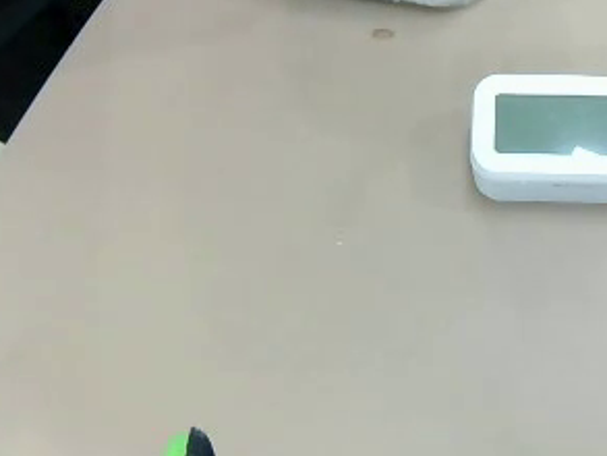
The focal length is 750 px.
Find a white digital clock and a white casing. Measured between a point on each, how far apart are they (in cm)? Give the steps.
White digital clock: pixel (556, 137), depth ≈ 44.6 cm
White casing: pixel (583, 179), depth ≈ 44.0 cm
Difference in the image plane ≈ 3.0 cm
Depth difference = 44.6 - 44.0 = 0.6 cm
Distance = sqrt(difference in the image plane^2 + depth difference^2) = sqrt(3.0^2 + 0.6^2) = 3.1 cm
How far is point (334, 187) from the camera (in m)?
0.503
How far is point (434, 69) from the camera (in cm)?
52.3
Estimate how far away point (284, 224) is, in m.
0.499
